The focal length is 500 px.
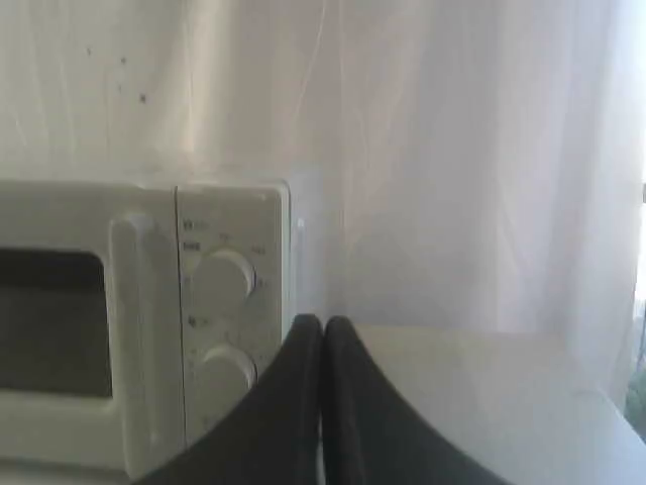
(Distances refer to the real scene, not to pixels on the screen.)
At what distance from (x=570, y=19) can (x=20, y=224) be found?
2.310ft

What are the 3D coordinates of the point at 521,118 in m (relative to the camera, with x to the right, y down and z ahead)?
(0.286, -0.147, 0.718)

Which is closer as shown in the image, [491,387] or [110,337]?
[110,337]

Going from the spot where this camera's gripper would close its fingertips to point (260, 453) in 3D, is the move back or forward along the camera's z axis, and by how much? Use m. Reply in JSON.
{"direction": "back", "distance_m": 0.056}

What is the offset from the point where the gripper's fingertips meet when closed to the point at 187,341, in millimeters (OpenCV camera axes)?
(-103, 61, 265)

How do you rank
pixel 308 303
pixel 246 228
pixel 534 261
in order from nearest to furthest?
pixel 246 228
pixel 308 303
pixel 534 261

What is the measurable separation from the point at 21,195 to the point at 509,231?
24.80 inches

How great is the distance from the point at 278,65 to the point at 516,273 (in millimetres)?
478

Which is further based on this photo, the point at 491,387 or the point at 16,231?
the point at 491,387

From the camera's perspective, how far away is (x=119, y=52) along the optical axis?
0.769 m

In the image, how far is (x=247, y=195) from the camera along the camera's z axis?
366 millimetres

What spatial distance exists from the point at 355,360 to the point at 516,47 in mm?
715

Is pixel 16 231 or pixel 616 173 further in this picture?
pixel 616 173

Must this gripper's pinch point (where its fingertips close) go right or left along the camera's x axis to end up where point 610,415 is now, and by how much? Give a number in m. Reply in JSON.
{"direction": "right", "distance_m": 0.314}

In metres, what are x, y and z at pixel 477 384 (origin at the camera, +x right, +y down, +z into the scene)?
(0.191, 0.200, 0.613)

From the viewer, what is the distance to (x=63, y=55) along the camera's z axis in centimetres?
78.2

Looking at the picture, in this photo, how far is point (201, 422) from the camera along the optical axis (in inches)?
15.64

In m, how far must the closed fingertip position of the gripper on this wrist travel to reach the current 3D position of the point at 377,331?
0.675

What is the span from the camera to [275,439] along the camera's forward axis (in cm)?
6.8

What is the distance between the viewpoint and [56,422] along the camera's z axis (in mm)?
428

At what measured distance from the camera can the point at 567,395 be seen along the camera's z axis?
58.9 centimetres

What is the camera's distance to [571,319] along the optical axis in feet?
2.511

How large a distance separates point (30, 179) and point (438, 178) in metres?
0.539

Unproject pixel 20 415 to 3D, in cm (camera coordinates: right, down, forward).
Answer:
(-25.9, 16.8, 43.2)

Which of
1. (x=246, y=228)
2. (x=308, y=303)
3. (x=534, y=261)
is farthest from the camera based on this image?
(x=534, y=261)

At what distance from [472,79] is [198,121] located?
41.5 cm

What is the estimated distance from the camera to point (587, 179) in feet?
2.366
